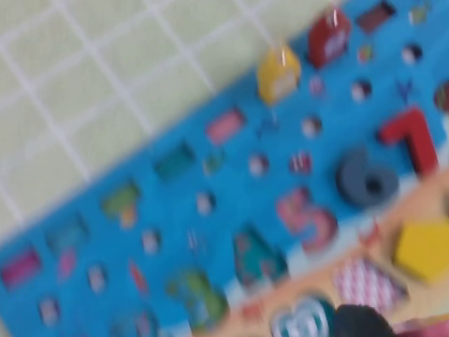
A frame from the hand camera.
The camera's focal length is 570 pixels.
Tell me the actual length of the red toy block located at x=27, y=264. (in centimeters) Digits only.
2.5
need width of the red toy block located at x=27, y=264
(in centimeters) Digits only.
1.4
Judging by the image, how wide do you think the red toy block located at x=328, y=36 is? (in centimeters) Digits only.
3.2
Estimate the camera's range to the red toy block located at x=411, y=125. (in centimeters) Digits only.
32.8
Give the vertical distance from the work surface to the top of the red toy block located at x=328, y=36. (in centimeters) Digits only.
3.6
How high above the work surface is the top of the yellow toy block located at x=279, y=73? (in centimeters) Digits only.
3.4
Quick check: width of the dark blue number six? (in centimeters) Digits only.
3.4
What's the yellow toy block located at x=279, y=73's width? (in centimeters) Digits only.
2.7
